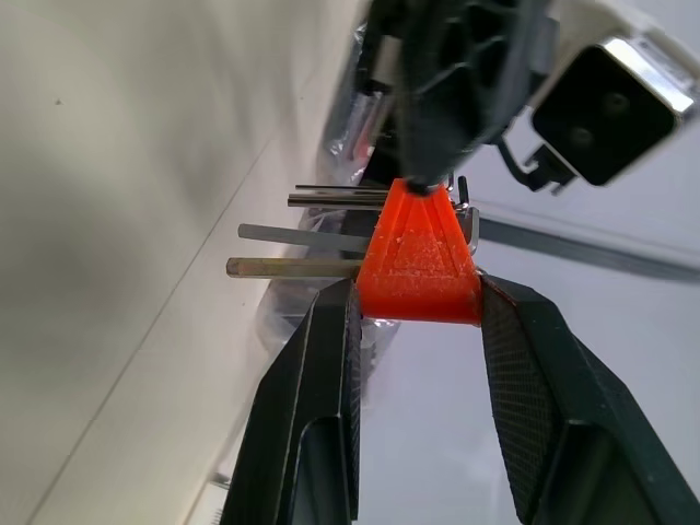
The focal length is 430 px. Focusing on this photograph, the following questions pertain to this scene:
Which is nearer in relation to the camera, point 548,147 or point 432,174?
point 432,174

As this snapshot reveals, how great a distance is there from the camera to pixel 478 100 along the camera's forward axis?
0.080m

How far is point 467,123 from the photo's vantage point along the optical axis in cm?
8.5

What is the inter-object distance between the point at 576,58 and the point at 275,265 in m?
0.119

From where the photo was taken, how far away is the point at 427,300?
9.5cm

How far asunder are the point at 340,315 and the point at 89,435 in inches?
5.93

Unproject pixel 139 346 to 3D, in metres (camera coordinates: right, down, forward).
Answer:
(-0.092, 0.038, 0.194)

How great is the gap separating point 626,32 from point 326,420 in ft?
0.493

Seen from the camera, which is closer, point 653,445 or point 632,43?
point 653,445

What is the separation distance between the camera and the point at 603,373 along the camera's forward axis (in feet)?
0.213

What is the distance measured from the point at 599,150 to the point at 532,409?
0.123 m

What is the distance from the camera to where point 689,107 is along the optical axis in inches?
5.31

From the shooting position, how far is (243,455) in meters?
0.058

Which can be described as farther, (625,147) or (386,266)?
(625,147)

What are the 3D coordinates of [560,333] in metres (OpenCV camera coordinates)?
(0.035, 0.012, 0.070)

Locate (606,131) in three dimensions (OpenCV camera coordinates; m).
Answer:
(0.090, -0.045, 0.147)

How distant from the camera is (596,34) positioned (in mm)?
135

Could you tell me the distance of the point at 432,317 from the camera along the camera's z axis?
0.313ft

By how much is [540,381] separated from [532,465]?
1.4cm

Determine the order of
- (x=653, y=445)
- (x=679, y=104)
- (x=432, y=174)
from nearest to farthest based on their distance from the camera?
(x=653, y=445), (x=432, y=174), (x=679, y=104)

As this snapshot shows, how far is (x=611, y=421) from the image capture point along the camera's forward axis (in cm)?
5.9

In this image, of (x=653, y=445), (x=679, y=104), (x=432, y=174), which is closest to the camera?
(x=653, y=445)
